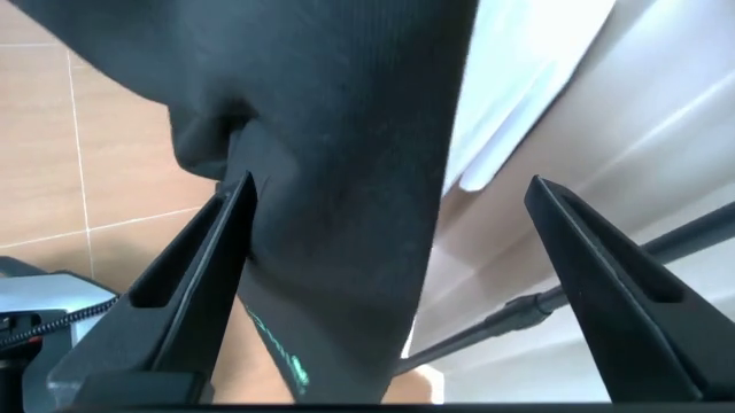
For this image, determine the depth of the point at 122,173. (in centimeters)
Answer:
approx. 113.5 centimeters
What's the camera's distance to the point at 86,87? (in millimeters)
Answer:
approx. 1245 millimeters
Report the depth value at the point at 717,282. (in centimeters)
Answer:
approx. 42.6 centimeters
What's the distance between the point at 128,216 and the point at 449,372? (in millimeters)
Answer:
approx. 1040 millimeters
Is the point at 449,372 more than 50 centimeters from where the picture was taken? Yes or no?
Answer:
yes
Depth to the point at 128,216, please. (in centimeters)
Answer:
approx. 107.8 centimeters
